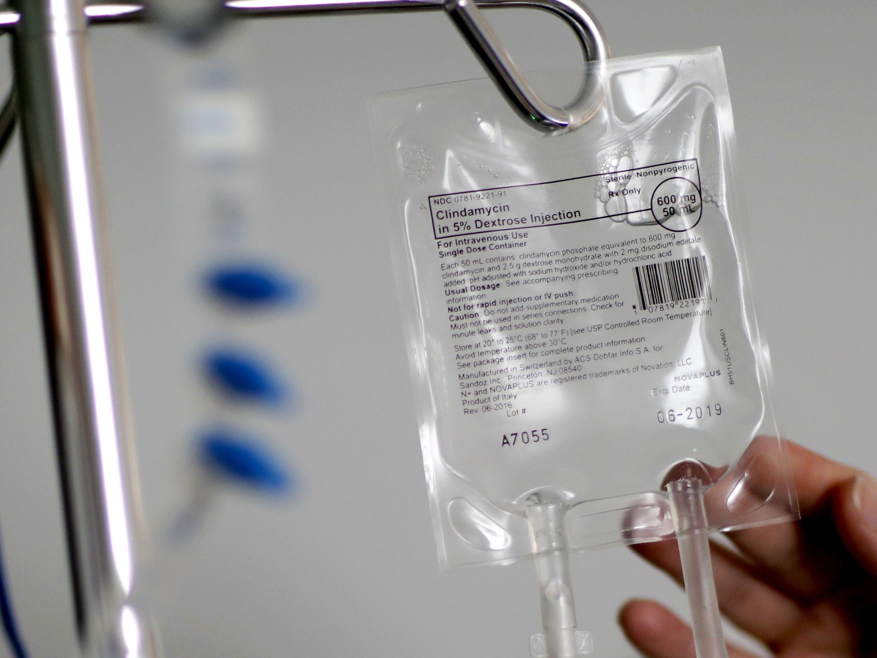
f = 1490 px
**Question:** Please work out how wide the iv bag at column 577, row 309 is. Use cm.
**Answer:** Approximately 10.0 cm.

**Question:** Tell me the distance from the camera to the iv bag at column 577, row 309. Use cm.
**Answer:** Approximately 43.3 cm.

